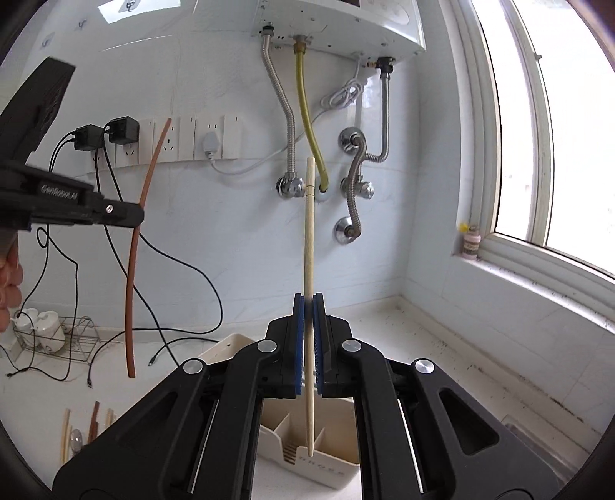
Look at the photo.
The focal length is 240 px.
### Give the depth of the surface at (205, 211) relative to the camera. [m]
0.433 m.

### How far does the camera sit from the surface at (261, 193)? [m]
0.462 m.

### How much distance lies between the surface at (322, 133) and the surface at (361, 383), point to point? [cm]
49.2 cm.

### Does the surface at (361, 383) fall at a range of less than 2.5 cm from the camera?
No.

